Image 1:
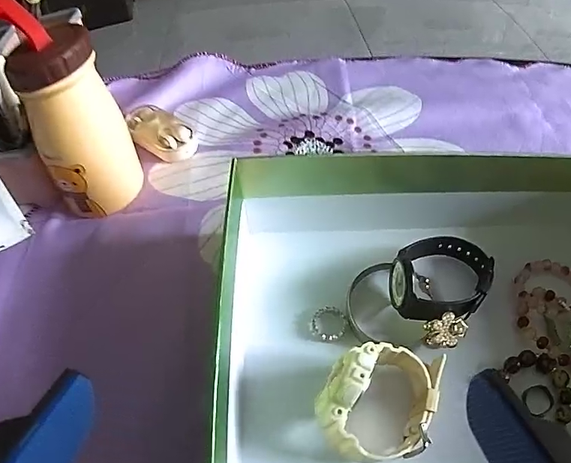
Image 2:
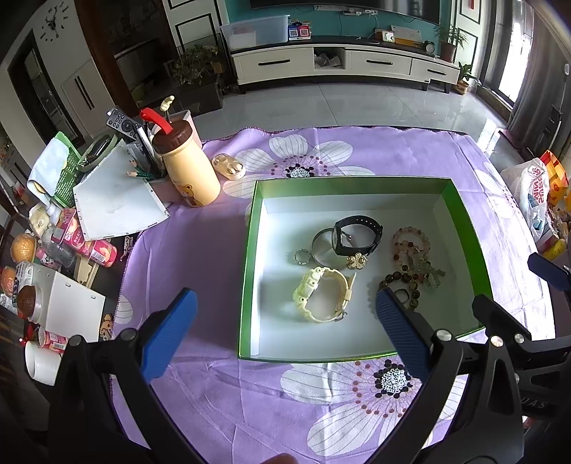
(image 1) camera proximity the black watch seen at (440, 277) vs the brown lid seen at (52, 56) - the brown lid
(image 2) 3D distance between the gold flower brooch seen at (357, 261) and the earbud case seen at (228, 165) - 27.1 cm
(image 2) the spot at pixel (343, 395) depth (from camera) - 18.8 cm
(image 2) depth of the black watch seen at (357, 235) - 29.2 cm
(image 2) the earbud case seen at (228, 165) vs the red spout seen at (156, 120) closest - the red spout
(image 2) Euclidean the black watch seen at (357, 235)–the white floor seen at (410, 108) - 155.8 cm
